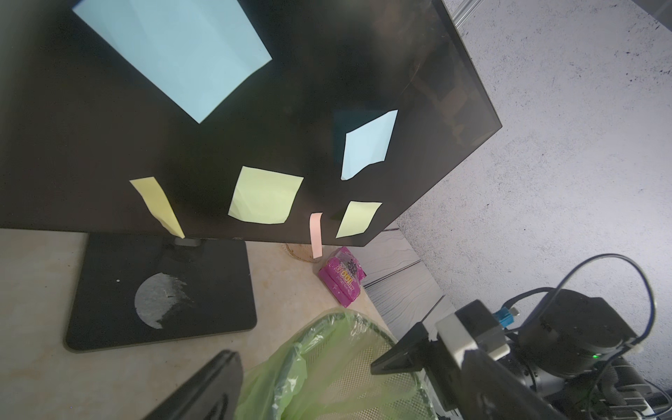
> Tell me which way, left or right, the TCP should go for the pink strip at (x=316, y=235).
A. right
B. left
B. left
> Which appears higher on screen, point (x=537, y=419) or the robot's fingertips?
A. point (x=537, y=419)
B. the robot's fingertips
B. the robot's fingertips
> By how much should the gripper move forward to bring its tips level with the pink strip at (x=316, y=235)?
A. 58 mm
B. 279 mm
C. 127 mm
B. 279 mm
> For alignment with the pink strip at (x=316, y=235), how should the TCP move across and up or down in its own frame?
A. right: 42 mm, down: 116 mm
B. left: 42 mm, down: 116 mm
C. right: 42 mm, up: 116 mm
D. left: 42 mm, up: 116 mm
B. left: 42 mm, down: 116 mm
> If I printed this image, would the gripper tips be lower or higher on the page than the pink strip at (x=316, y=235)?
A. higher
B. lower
B. lower
